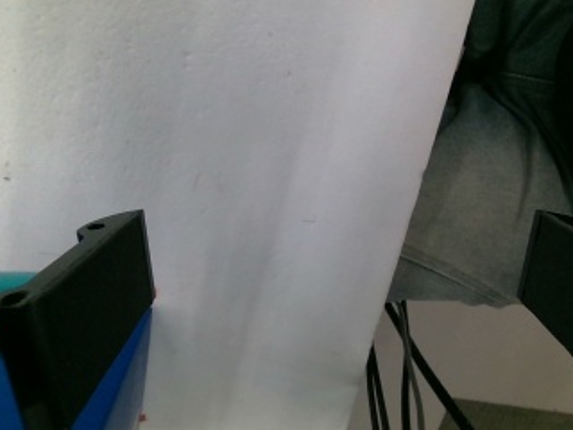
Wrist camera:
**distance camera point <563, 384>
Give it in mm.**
1145 mm

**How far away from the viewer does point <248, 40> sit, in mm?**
195 mm

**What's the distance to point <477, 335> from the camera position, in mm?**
1047 mm

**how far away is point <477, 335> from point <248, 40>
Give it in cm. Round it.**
110 cm

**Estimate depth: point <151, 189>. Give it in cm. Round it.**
21 cm

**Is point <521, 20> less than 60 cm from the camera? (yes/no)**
yes

